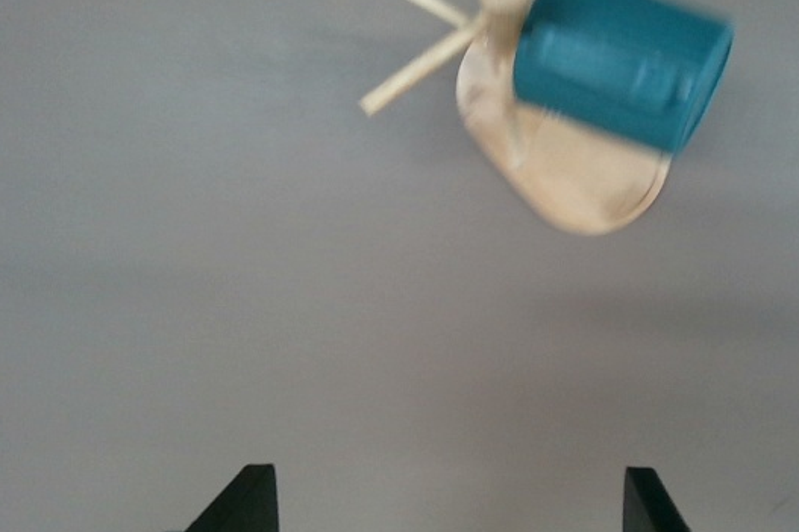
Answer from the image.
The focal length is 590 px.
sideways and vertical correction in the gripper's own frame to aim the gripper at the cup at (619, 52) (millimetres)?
To center the cup at (619, 52) on the tool axis, the gripper moves 73 millimetres to the right and 160 millimetres up.
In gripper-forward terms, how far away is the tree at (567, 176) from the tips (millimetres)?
It's 394 millimetres.
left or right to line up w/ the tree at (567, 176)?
I'm going with right.
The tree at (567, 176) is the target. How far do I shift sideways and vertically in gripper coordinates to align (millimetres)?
It's 85 millimetres to the right and 124 millimetres up.
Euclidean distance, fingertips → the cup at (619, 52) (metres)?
approx 0.218 metres
